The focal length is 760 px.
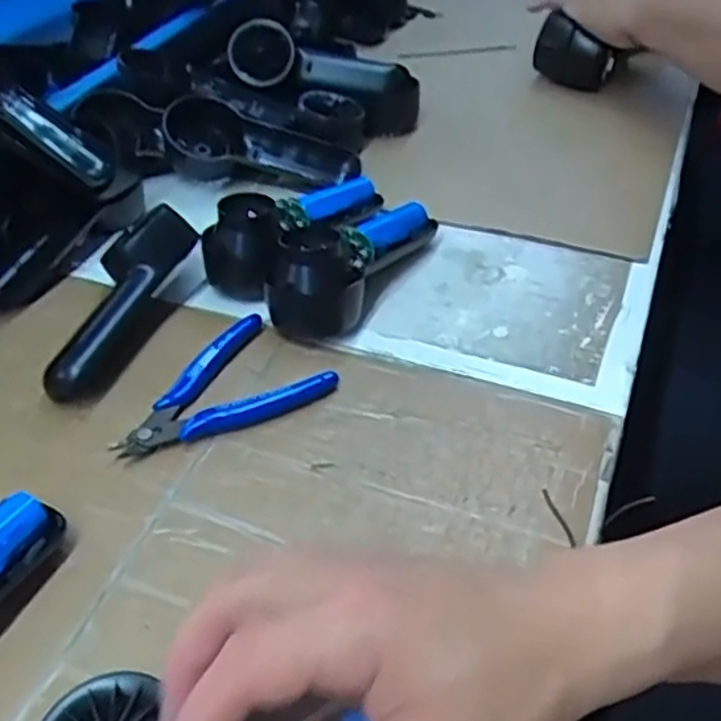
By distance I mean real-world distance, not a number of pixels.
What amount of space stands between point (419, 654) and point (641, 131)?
1.993 feet

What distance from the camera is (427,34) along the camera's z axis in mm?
841

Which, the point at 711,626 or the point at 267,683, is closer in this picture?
the point at 267,683

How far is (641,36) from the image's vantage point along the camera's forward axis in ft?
2.09

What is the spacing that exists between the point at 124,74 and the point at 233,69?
94 mm

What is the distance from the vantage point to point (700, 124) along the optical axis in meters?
1.04

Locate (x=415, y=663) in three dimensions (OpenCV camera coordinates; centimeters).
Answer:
(1.6, 9.1, 22.6)

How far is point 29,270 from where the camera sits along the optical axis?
52.2 cm

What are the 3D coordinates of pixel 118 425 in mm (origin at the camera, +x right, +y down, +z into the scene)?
(-135, 36, 421)

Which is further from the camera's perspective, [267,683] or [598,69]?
[598,69]

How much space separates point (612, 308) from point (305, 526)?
24.6 cm

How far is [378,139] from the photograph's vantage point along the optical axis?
0.67 meters

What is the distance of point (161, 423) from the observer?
40.8 cm

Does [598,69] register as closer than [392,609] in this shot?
No

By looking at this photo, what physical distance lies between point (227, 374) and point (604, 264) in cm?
26.6

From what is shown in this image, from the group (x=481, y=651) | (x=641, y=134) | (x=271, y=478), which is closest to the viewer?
(x=481, y=651)

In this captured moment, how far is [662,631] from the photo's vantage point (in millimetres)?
249

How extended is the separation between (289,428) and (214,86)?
359 millimetres

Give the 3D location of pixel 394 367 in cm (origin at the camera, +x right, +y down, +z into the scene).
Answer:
(2.0, 0.4, 44.9)

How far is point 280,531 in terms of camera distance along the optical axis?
0.37 metres

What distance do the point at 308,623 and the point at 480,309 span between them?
0.29 meters

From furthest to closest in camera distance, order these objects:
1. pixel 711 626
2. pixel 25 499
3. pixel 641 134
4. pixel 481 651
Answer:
1. pixel 641 134
2. pixel 25 499
3. pixel 711 626
4. pixel 481 651

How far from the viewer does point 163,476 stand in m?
0.39
